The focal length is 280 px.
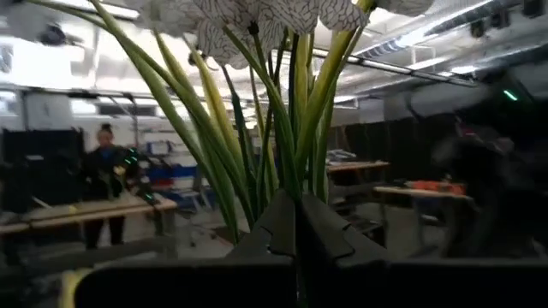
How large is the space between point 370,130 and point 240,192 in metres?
4.97

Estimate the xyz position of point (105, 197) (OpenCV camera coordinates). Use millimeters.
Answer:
(-1589, 377, 2560)

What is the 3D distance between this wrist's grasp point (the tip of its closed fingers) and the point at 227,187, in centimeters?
3.9

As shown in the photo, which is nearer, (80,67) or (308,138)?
(308,138)

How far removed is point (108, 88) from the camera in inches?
141.76

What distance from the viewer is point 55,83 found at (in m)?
3.26

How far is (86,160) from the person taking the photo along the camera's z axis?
2.57 metres

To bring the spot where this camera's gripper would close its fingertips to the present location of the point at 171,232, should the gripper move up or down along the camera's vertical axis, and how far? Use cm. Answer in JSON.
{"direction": "down", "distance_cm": 67.1}

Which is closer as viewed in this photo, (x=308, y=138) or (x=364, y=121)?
(x=308, y=138)

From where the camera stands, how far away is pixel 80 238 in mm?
2139

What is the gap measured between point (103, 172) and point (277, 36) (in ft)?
9.80

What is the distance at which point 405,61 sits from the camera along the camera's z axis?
4.45m

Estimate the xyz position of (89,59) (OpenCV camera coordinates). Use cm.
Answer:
(-237.4, -124.0, 349.7)

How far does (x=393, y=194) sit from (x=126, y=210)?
262.3cm

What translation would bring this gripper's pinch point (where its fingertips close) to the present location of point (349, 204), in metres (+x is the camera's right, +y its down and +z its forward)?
(1.062, 0.680, 3.902)

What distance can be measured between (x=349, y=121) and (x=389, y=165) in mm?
1096

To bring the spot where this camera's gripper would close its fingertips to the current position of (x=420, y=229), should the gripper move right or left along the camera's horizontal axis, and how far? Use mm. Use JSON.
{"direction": "right", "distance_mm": 1698}

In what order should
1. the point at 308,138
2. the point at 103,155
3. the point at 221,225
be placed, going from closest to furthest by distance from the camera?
the point at 308,138
the point at 103,155
the point at 221,225

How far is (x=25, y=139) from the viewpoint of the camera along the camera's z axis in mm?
2353

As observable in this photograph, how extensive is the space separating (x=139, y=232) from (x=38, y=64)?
2.42 meters

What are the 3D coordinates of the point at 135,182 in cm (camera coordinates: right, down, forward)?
(-147.2, 27.2, 288.4)

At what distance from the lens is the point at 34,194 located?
2.25m

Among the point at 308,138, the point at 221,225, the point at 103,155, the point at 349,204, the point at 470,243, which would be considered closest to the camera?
the point at 308,138

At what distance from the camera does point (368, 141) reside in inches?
187.68

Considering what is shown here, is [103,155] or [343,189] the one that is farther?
[343,189]

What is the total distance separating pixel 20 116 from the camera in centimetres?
303.3

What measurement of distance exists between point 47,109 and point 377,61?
4543 mm
